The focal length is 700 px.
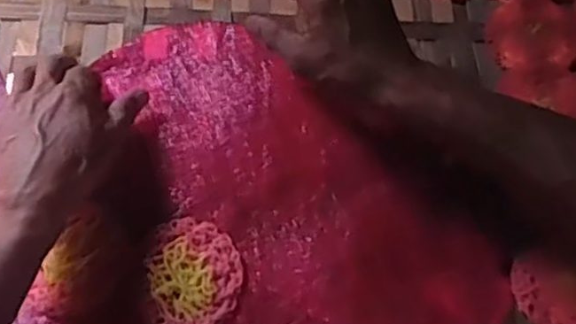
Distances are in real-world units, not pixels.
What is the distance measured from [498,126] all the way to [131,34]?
310 millimetres

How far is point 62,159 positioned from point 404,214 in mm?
244

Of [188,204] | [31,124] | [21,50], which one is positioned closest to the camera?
[31,124]

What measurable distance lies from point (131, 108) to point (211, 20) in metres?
0.124

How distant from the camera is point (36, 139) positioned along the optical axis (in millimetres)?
452

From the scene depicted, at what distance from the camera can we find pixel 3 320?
1.389ft

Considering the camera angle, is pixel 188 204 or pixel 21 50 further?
pixel 21 50

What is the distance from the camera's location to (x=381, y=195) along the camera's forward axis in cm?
52.2

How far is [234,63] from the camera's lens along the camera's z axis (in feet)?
1.856

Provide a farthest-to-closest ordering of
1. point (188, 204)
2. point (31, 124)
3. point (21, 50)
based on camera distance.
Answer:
point (21, 50) > point (188, 204) > point (31, 124)

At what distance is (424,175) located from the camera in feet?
1.732

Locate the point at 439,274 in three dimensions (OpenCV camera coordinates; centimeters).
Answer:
(10.9, 8.0, 50.6)

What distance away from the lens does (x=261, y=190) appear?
0.522 m

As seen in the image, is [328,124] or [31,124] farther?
[328,124]

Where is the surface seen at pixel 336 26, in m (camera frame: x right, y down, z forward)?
(0.032, -0.092, 0.466)

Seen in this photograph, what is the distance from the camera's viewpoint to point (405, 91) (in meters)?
0.454

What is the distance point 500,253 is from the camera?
1.736ft

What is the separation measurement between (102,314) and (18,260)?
81 millimetres

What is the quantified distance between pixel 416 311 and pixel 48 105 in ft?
0.946

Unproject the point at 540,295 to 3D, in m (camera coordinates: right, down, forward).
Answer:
(0.180, 0.095, 0.508)

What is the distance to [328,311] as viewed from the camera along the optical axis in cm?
49.0

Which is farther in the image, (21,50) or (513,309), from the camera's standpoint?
(21,50)

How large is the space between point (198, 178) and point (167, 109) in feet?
0.221
